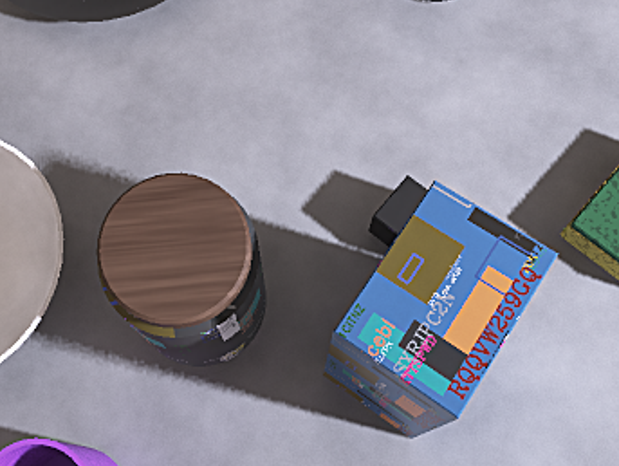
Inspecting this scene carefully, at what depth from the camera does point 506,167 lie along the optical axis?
61.1 centimetres

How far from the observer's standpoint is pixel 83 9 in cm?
62.4

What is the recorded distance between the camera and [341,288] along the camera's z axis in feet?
1.922

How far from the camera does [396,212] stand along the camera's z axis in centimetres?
56.2

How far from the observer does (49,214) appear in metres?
0.559

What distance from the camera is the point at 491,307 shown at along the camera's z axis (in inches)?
16.23

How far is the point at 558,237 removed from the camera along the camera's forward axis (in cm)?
59.8

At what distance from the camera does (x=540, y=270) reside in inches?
16.44
